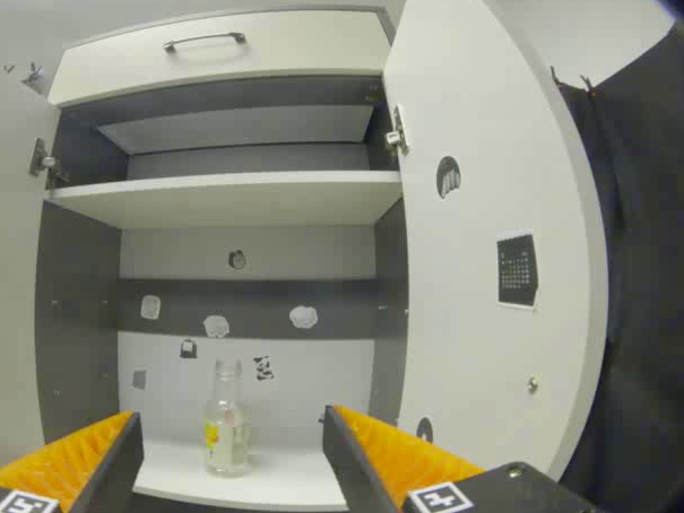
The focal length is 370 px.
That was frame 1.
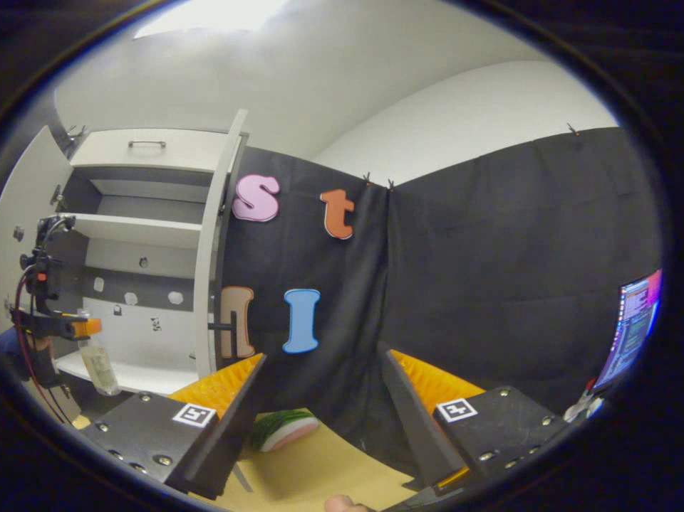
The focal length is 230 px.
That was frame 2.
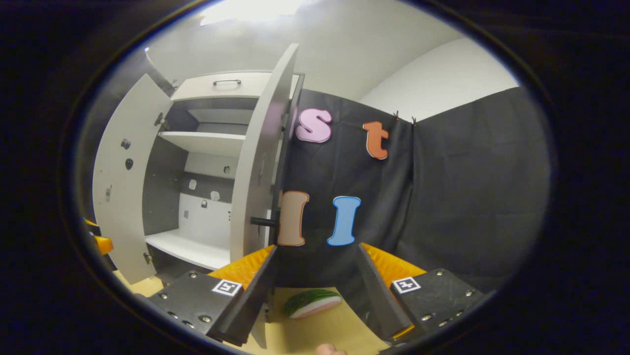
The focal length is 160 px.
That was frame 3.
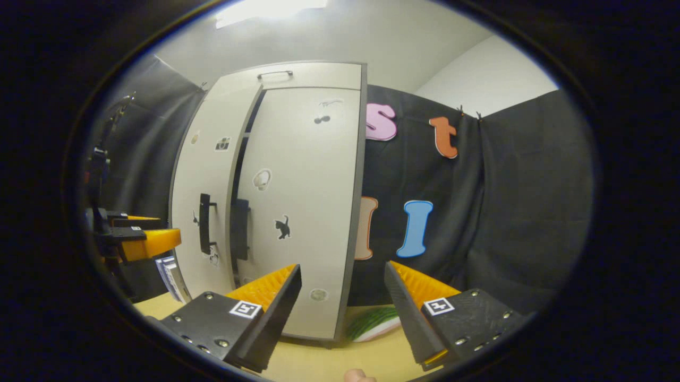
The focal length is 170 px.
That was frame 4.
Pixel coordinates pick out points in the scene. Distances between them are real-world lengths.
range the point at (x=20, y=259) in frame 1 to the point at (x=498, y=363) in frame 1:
514 mm
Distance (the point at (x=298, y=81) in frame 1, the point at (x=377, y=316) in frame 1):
499 mm
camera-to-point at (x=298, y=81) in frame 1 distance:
440 mm
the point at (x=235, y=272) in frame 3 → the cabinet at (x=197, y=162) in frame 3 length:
806 mm
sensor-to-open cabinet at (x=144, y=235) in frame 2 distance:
471 mm
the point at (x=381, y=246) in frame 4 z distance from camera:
768 mm
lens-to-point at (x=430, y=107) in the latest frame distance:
755 mm
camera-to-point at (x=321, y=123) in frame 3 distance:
821 mm
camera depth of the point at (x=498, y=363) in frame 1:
219 mm
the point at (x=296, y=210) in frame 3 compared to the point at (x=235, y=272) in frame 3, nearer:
The point at (x=235, y=272) in frame 3
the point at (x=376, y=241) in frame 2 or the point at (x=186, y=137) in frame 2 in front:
The point at (x=186, y=137) in frame 2
